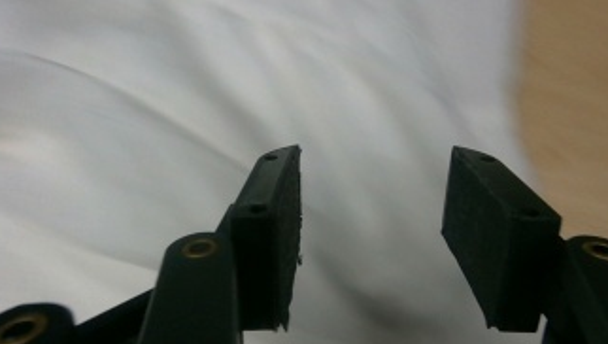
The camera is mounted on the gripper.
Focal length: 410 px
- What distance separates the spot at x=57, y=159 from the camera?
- 0.206 metres
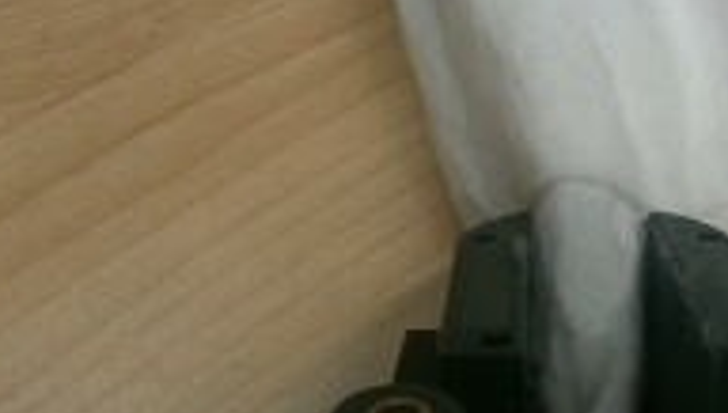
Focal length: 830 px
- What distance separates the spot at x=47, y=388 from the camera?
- 0.116 metres
